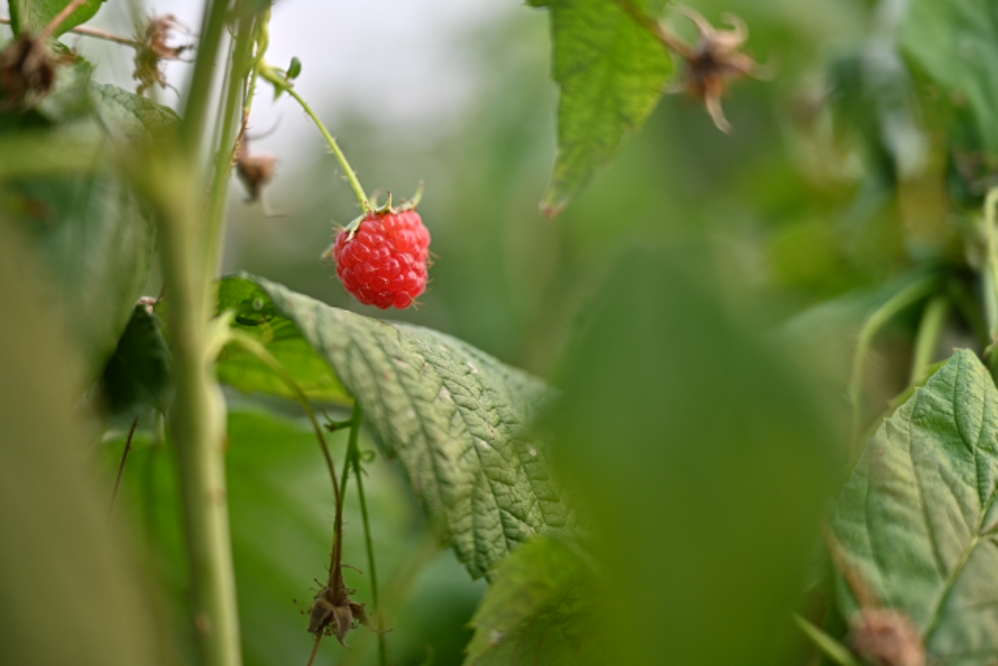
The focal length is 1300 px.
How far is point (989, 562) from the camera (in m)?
0.215
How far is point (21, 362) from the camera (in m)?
0.158
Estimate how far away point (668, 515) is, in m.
0.157
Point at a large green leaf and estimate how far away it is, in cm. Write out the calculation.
Position in the image: (432, 417)
Edge pixels: (245, 276), (560, 529)
Apparent span = √((560 - 245)² + (529 - 276)²) = 404 px
Real span ≈ 6.7 cm
Depth = focal length × real span / apparent span = 1300 × 6.7 / 404 = 21.6 cm
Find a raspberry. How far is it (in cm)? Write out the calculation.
Position in the image: (384, 259)
Edge pixels: (359, 300), (412, 211)
Apparent span = √((412 - 359)² + (300 - 211)²) = 104 px
Real span ≈ 2.0 cm
Depth = focal length × real span / apparent span = 1300 × 2.0 / 104 = 25.0 cm
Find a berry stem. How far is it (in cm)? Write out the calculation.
Position in the image: (322, 128)
Edge pixels: (265, 63), (370, 211)
Apparent span = √((370 - 265)² + (211 - 63)²) = 181 px
Real span ≈ 3.2 cm
Depth = focal length × real span / apparent span = 1300 × 3.2 / 181 = 23.0 cm
